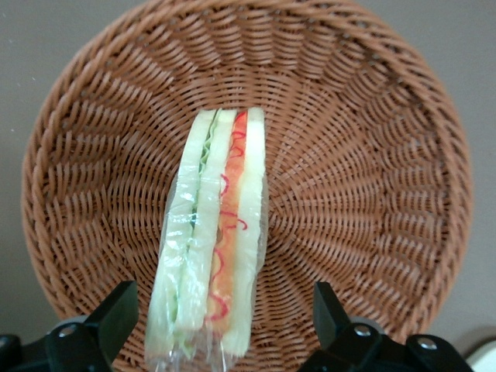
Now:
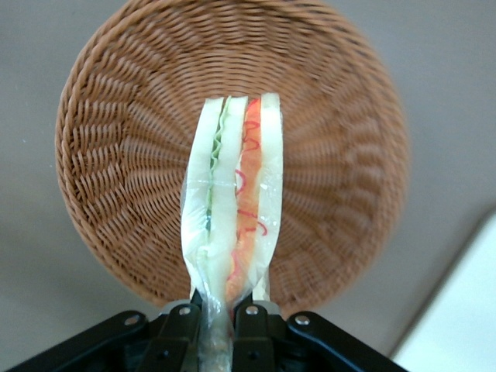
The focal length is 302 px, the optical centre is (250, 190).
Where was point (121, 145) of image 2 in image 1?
[123, 139]
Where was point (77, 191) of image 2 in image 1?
[45, 182]
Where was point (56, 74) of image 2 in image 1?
[70, 22]
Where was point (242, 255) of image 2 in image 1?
moved
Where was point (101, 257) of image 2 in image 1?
[45, 278]
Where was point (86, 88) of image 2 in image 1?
[115, 59]
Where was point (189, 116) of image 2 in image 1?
hidden
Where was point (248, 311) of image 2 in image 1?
on the gripper
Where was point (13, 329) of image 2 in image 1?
out of view
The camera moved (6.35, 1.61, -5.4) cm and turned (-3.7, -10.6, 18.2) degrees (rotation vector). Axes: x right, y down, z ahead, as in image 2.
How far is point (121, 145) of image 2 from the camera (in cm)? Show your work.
In image 1: (123, 139)
Lens distortion: small
With the camera's turn undone = (123, 139) rotated by (3.7, 10.6, -18.2) degrees = (171, 154)
Parallax in x = 171 - 121 = 50 px
Pixels from centre = 171 - 250 = -79 px
Depth = (focal length * move right - pixels from centre * move ahead) / parallax = (302 * 6.35 - (-79) * (-5.4)) / 50 = (1917.7 - 426.6) / 50 = 1491.1 / 50 = 29.8 cm
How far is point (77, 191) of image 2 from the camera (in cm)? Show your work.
In image 1: (45, 182)
Lens distortion: small
With the camera's turn undone = (45, 182) rotated by (3.7, 10.6, -18.2) degrees = (122, 214)
Parallax in x = 122 - 77 = 45 px
Pixels from centre = 122 - 250 = -128 px
Depth = (focal length * move right - pixels from centre * move ahead) / parallax = (302 * 6.35 - (-128) * (-5.4)) / 45 = (1917.7 - 691.2) / 45 = 1226.5 / 45 = 27.3 cm
